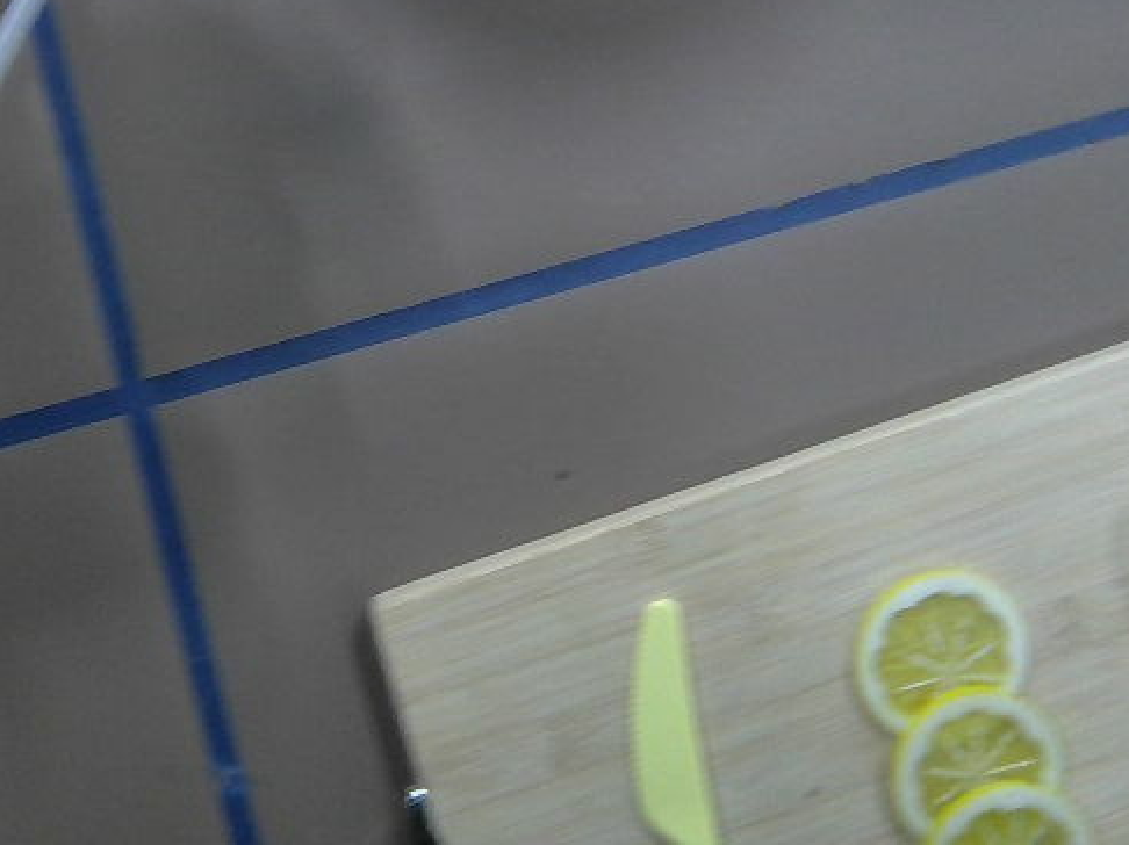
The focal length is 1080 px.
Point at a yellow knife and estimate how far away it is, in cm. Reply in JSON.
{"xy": [672, 785], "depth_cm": 36.1}
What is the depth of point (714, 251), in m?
0.389
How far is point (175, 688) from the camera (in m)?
0.371
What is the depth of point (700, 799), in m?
0.362
